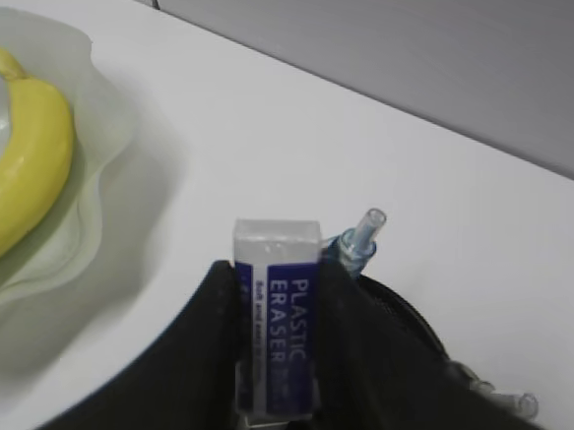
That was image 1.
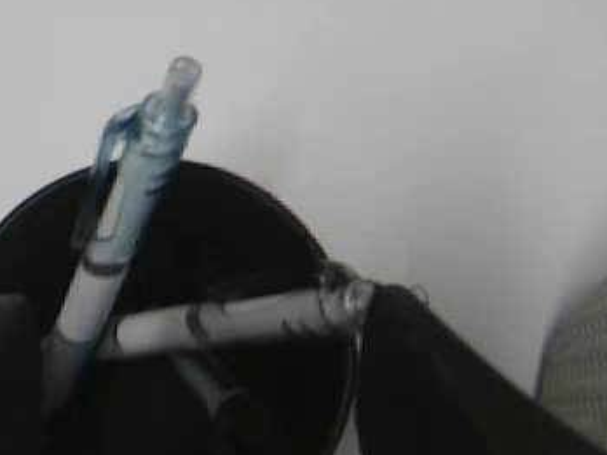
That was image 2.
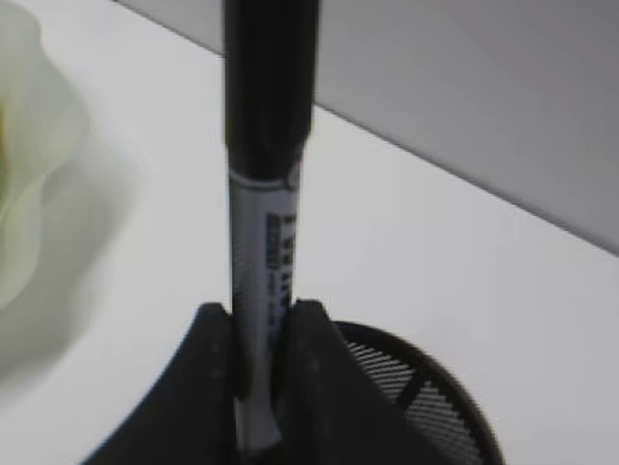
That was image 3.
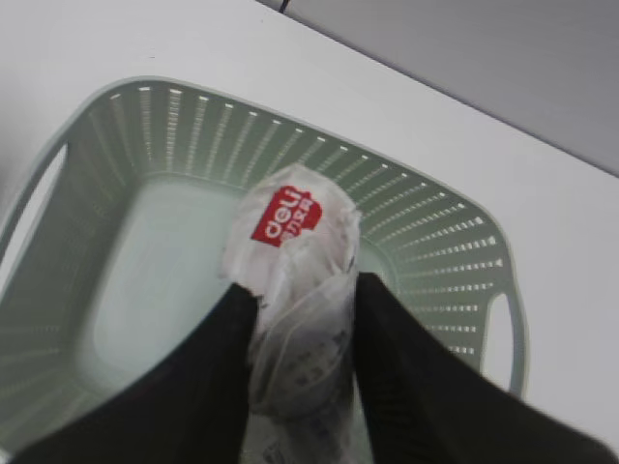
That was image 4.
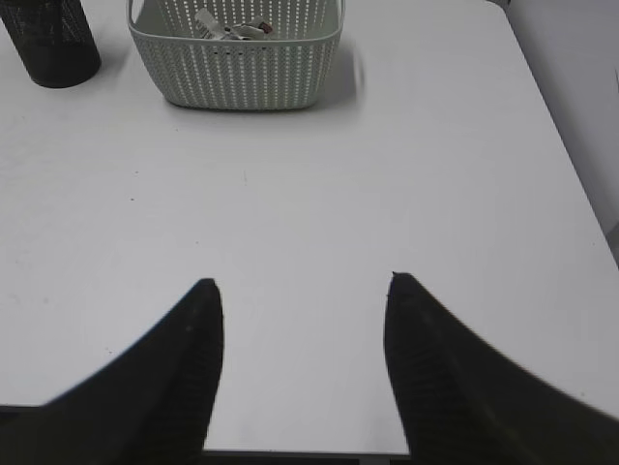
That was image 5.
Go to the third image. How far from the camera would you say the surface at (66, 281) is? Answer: 11.0 inches.
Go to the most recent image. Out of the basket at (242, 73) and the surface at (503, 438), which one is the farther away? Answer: The basket at (242, 73).
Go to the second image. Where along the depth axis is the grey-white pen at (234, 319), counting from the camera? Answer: 7.1 inches.
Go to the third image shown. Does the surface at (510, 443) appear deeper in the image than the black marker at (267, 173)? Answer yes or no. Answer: Yes.
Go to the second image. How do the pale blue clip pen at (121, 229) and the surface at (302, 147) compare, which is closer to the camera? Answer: The pale blue clip pen at (121, 229).
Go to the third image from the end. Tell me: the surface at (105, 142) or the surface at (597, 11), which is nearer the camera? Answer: The surface at (597, 11).
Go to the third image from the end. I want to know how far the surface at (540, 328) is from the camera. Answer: 11.9 inches.
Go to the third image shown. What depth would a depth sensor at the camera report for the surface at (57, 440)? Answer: 9.7 inches.
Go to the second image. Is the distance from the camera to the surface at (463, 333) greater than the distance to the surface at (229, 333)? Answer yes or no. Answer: Yes.
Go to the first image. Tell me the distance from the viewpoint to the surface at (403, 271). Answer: 9.8 inches.
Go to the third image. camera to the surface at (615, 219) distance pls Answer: 12.8 inches.
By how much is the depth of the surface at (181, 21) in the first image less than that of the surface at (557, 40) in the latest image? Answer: 8.5 inches.
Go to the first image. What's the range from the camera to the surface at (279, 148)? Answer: 11.4 inches.
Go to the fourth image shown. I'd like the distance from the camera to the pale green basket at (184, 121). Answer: 8.5 inches.
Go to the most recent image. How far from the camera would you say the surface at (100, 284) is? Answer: 14.7 inches.
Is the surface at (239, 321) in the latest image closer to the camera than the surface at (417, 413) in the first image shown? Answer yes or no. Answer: No.
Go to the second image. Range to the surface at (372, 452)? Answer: 4.6 inches.
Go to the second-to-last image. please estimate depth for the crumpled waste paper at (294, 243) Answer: 4.3 inches.
